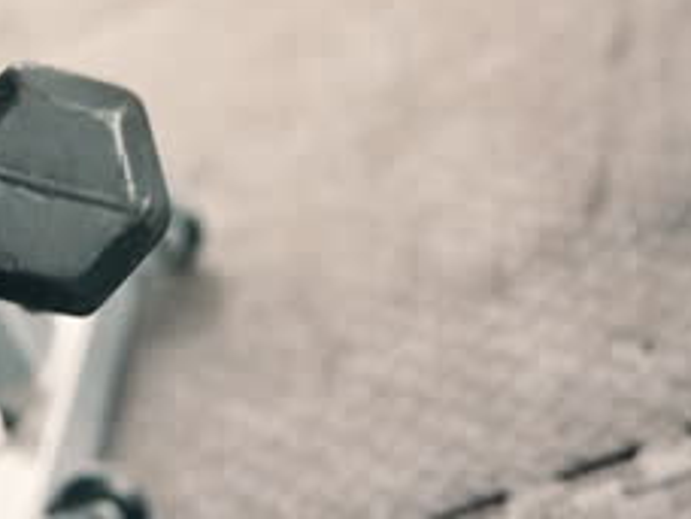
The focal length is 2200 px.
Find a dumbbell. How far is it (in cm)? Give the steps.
Location: (53, 189)
Endpoints: (50, 311), (53, 71)
Apparent size = √((53 - 50)² + (311 - 71)²) = 240 px
True size ≈ 13.0 cm
Depth = focal length · true size / apparent size = 2200 · 13.0 / 240 = 119.2 cm
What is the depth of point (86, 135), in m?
1.20
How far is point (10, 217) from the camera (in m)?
1.19
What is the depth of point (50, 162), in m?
1.20
